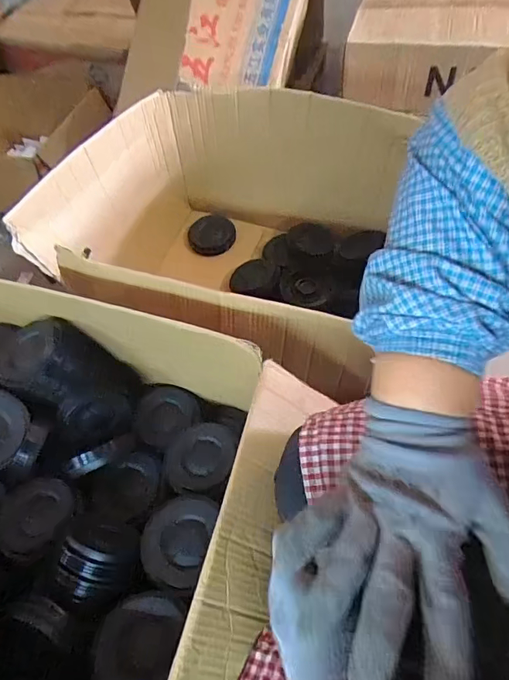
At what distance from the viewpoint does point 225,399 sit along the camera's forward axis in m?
0.766

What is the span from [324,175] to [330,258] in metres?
0.205

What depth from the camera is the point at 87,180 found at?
0.876 meters

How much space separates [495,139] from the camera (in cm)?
24.5

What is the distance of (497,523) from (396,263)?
0.164 meters

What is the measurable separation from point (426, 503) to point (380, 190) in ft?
3.212

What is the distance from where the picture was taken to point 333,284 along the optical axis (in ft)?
3.278

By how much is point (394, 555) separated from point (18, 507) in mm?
618

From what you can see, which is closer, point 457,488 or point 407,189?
point 457,488

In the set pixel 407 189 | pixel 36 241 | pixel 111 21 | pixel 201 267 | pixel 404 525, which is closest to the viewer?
pixel 404 525

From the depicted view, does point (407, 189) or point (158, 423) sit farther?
point (158, 423)

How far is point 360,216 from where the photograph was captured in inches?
46.06

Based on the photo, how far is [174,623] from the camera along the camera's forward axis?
520mm

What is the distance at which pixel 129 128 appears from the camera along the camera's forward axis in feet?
2.908

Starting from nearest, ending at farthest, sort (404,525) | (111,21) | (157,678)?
(404,525) → (157,678) → (111,21)

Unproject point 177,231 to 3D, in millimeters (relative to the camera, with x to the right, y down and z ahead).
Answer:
(-208, -294, 1186)

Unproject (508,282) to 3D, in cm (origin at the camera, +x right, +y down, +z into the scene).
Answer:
(15.4, -3.5, 26.6)

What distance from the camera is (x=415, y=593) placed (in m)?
0.223

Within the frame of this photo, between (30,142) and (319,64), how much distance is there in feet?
4.757

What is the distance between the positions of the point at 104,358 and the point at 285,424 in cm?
37.7

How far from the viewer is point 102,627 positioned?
510 millimetres

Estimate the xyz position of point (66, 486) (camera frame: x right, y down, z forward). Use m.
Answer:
(-0.288, 0.225, 0.673)

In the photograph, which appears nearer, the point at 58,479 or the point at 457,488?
the point at 457,488
